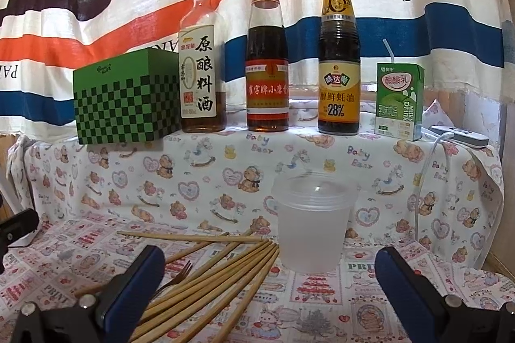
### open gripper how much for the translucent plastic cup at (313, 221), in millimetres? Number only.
78

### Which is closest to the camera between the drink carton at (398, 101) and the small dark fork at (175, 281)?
small dark fork

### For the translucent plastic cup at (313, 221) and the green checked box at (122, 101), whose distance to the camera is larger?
green checked box

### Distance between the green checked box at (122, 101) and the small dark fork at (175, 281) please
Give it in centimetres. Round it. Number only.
25

